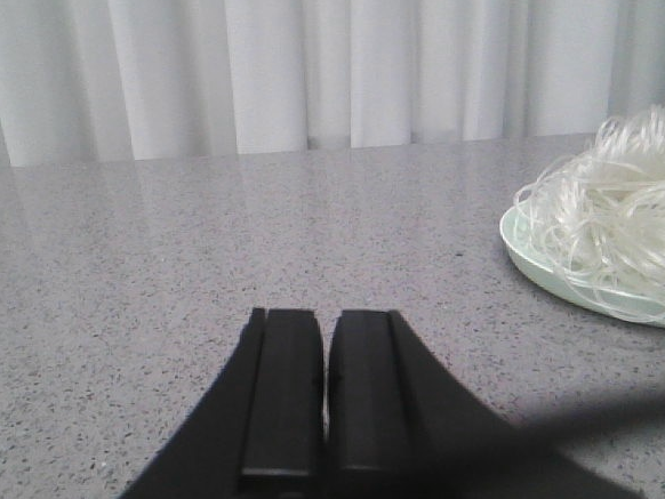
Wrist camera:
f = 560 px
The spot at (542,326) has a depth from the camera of two hundred ninety-eight millimetres.
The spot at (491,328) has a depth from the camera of two hundred ninety-nine millimetres.
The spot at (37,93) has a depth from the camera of six hundred ninety-one millimetres.
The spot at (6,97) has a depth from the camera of six hundred eighty-one millimetres.
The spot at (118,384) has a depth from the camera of two hundred seventy-four millimetres.
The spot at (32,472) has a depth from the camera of two hundred twenty-four millimetres.
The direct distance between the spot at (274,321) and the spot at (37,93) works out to seven hundred fifteen millimetres.
